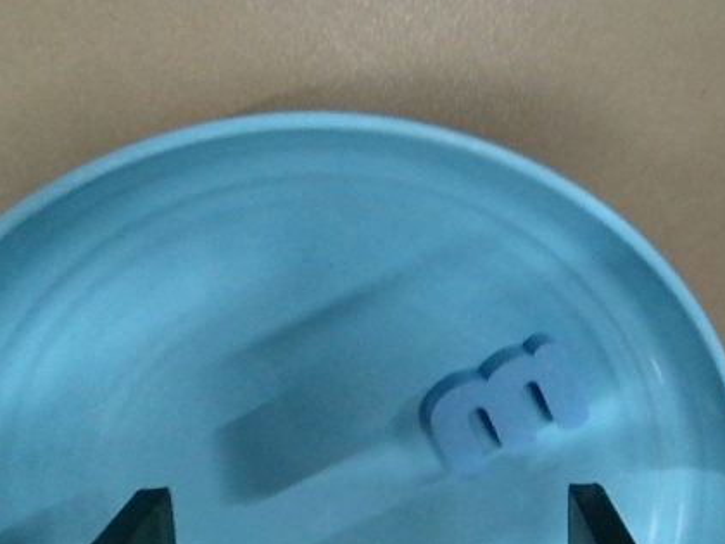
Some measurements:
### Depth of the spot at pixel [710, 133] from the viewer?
about 149 millimeters

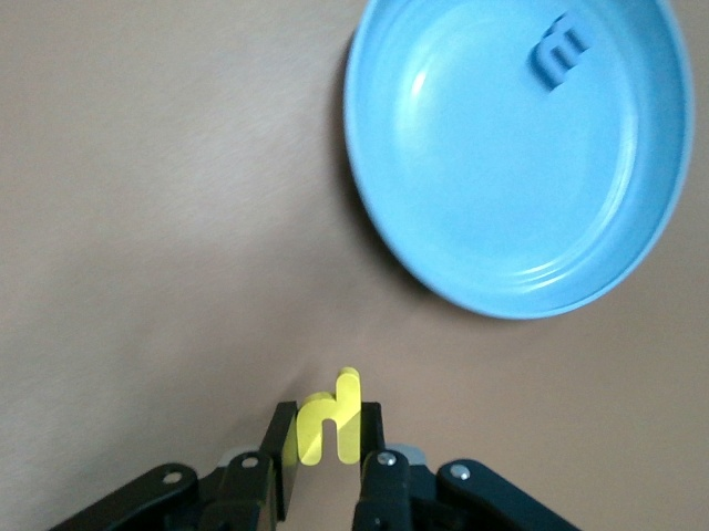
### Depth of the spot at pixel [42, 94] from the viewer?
about 172 millimeters

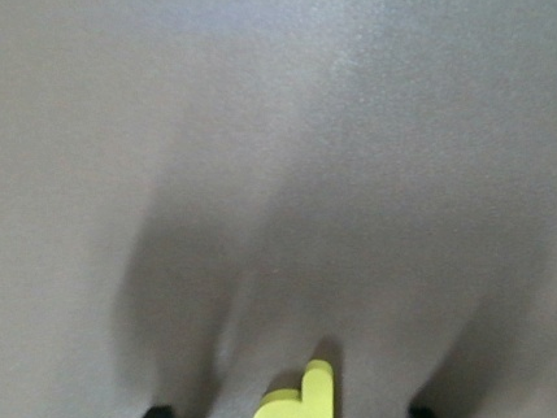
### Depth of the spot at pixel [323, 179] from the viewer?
about 137 millimeters

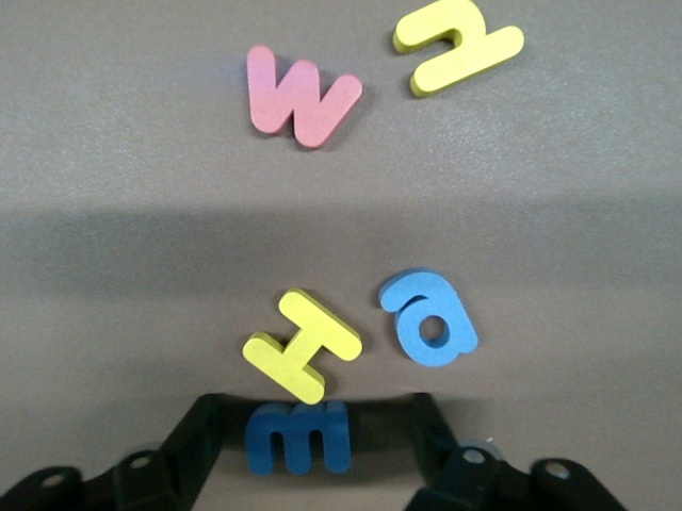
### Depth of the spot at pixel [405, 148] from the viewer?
about 135 millimeters

